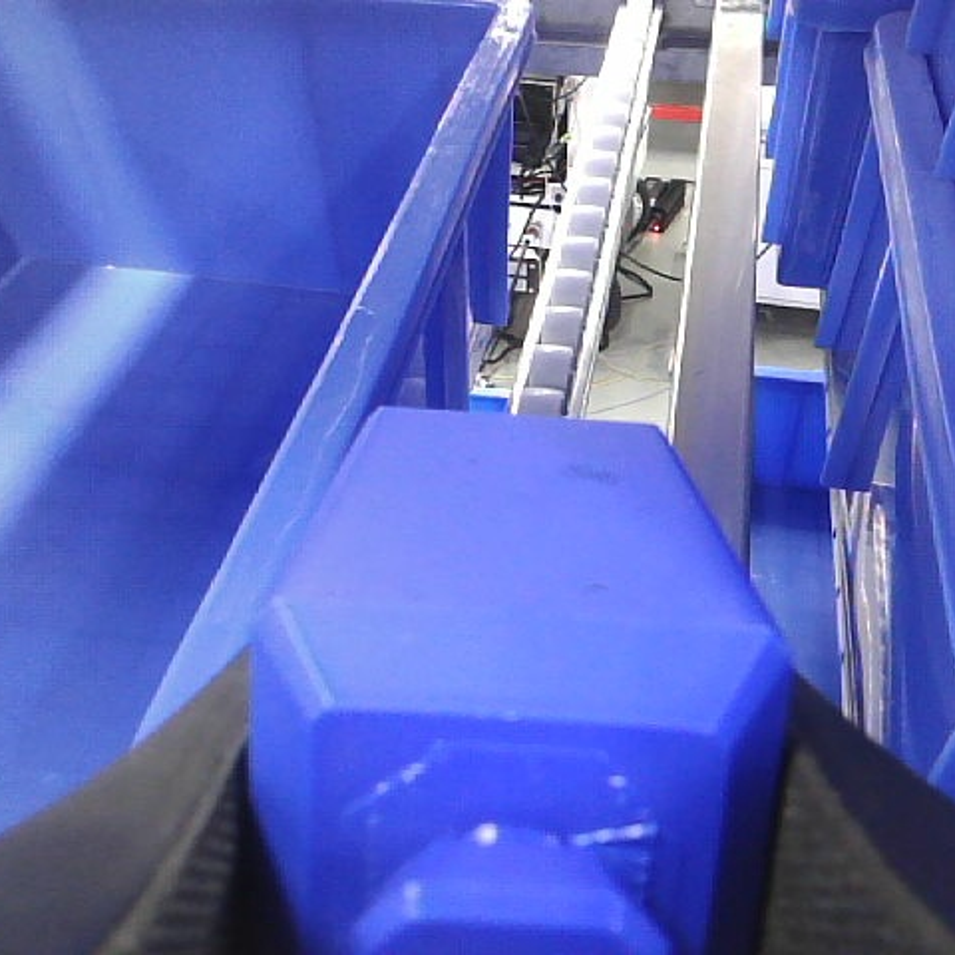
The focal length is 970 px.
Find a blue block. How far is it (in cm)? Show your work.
Location: (581, 705)
Opposite edges: (255, 681), (786, 681)
Apparent span = 786 - 255 = 531 px
Real span ~ 4.6 cm
Distance from the camera = focal length * real span / apparent span = 970 * 4.6 / 531 = 8.4 cm
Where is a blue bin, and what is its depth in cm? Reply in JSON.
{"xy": [188, 233], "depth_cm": 56.3}
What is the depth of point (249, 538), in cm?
22.7
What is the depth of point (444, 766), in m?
0.081
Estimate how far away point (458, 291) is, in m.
0.380
